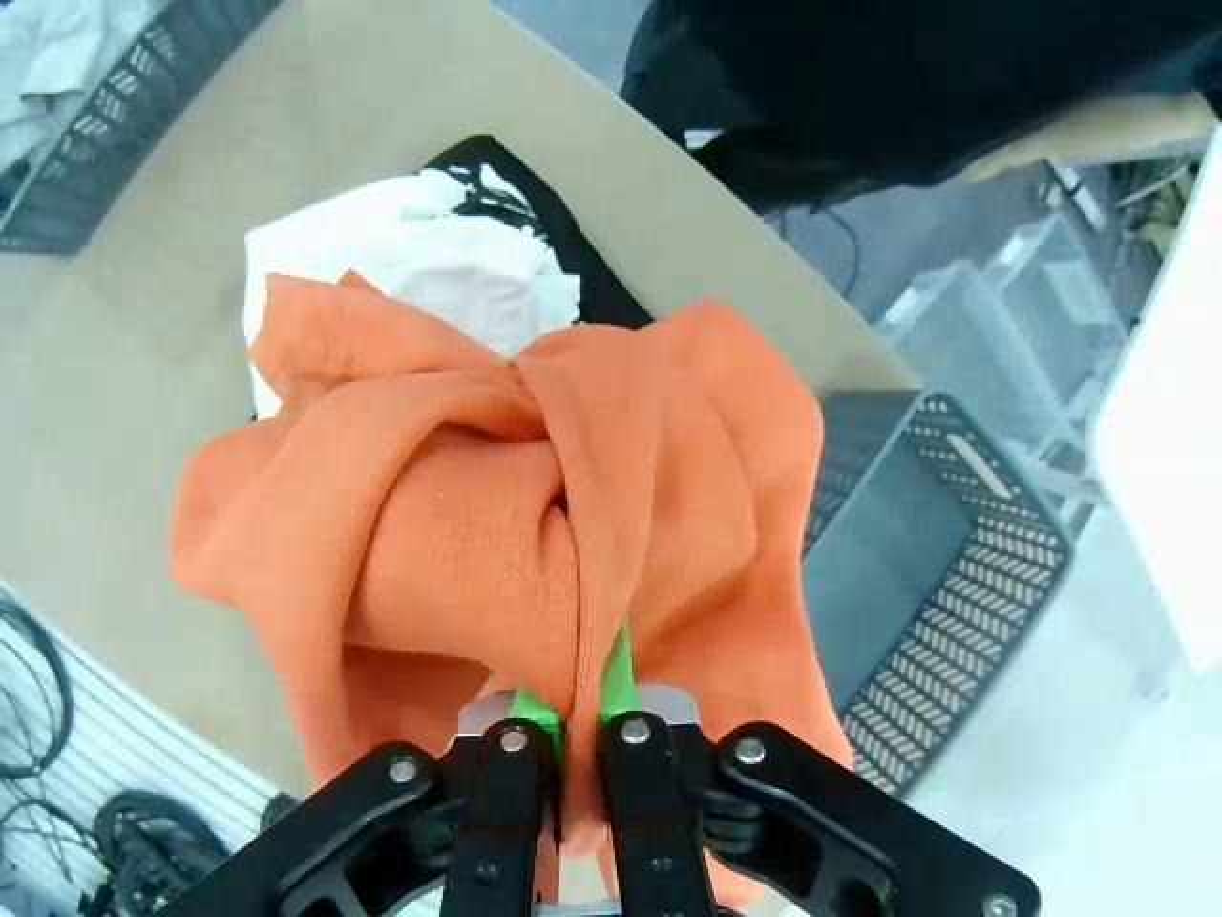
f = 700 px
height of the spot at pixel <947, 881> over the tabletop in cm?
44.0 cm
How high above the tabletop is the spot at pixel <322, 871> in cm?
41.6 cm
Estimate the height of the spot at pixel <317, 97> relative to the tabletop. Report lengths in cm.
0.0 cm
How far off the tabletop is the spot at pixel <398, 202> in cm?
7.7 cm
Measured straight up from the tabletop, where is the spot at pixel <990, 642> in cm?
10.1 cm
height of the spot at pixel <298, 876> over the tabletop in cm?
41.8 cm
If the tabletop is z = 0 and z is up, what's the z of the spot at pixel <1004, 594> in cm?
8.6 cm
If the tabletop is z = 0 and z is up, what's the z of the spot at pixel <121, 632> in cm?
0.0 cm
